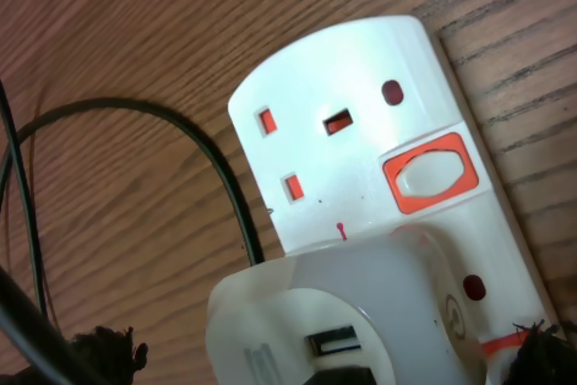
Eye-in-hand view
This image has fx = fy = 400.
Which direction, left or right, would a camera pan that heads toward the red switch? Return JSON. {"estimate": "right"}
Splitting the photo down the middle, which half would be wrong to throw away if the red switch is needed, left or right? Return JSON. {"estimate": "right"}
